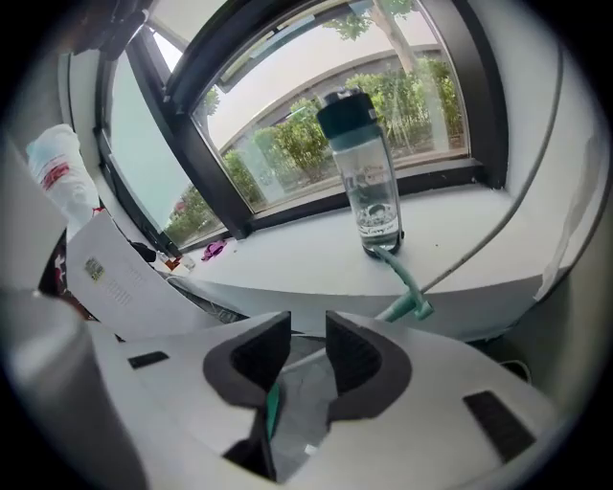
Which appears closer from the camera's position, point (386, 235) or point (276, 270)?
point (386, 235)

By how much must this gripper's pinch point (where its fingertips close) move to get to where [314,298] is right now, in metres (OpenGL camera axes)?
(0.023, -0.050, -0.150)

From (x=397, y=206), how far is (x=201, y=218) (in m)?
1.143

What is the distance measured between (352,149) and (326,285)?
0.213m

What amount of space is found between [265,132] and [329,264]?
492 millimetres

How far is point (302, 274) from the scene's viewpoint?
0.301 m

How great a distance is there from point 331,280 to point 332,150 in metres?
0.206

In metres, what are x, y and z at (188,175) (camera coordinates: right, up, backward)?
(-0.486, 0.278, -0.464)

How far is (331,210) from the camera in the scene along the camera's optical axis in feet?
1.480

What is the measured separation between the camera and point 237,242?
653mm

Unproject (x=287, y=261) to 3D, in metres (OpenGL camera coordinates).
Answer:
(-0.046, -0.048, -0.358)

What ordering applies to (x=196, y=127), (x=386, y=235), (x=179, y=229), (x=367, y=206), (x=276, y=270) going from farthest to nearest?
(x=179, y=229), (x=196, y=127), (x=276, y=270), (x=386, y=235), (x=367, y=206)

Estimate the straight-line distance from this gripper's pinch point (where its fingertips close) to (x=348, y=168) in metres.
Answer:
0.165

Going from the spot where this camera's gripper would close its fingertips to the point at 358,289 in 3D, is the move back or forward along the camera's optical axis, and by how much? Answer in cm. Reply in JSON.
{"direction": "forward", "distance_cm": 10.9}

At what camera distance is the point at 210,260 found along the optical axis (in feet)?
2.138

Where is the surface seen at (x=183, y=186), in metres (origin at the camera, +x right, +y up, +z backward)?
(-0.775, 0.359, -0.713)

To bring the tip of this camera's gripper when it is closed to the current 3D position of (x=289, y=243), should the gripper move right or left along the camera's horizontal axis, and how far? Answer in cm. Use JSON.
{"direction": "left", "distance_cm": 4.1}

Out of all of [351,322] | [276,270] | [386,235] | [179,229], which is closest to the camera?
[351,322]

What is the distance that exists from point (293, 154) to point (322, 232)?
0.302m

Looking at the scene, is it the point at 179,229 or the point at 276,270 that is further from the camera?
the point at 179,229

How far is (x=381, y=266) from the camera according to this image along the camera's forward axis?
226 millimetres

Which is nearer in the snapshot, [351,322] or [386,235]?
[351,322]

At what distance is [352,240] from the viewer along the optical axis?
0.308 meters

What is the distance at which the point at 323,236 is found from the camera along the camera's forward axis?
0.369 m

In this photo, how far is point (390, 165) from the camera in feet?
0.490

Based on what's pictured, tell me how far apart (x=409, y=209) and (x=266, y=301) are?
0.424 meters

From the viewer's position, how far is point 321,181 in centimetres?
49.3
